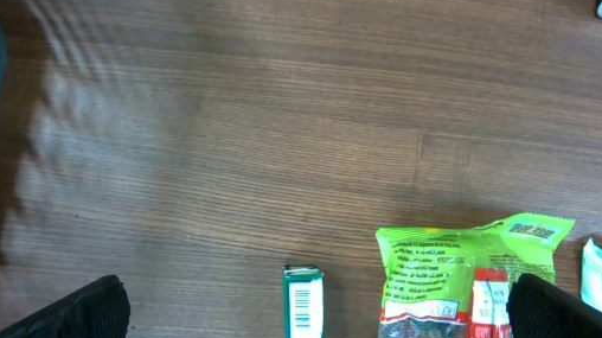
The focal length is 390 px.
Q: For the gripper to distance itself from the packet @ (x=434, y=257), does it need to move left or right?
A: Left.
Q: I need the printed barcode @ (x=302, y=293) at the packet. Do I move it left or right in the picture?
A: Right.
